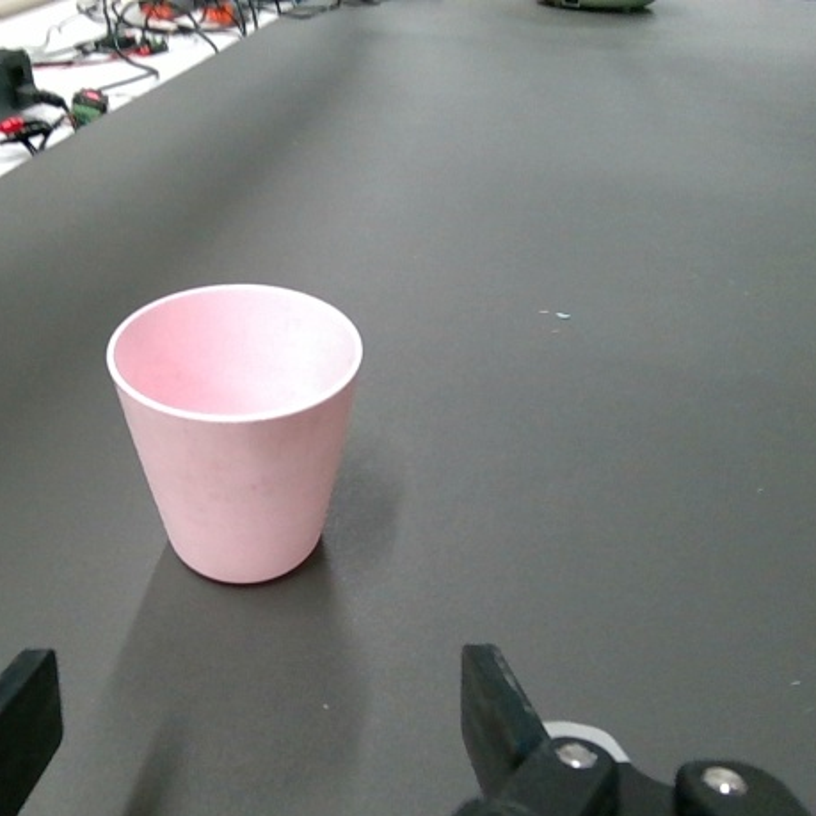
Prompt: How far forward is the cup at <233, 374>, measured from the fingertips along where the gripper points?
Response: Around 9.0 centimeters to go.

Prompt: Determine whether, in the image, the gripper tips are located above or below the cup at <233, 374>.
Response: The gripper tips appear below the cup at <233, 374> in the image.

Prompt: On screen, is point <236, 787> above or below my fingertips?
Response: In the image, point <236, 787> is below the fingertips.

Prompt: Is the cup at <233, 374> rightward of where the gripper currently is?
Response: no

